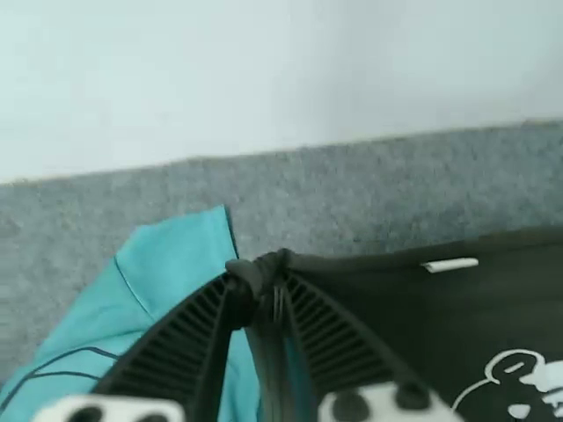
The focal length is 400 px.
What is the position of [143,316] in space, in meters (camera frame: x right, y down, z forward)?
(-0.093, 0.078, 0.292)

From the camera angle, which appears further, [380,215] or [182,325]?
[380,215]

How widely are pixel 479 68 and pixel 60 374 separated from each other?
14.85 inches

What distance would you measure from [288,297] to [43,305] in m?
0.276

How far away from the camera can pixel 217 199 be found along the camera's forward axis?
0.329 m

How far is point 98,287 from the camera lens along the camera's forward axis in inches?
12.19

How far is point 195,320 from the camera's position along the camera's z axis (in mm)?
105

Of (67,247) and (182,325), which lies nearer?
(182,325)

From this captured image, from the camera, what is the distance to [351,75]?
309 millimetres

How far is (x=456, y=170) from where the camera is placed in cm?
32.1

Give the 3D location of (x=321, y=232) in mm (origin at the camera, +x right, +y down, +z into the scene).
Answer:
(38, 19, 313)

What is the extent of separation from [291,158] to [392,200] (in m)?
0.089

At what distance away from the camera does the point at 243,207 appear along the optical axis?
32.5 cm

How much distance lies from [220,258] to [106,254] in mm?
93

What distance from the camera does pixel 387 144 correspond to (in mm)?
334

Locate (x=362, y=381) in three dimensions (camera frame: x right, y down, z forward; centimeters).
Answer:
(1.9, 3.6, 8.3)

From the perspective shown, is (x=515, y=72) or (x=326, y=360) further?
(x=515, y=72)

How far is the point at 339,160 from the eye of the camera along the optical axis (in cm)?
33.2

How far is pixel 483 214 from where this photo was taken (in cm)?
30.7

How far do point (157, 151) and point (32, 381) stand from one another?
0.196 m
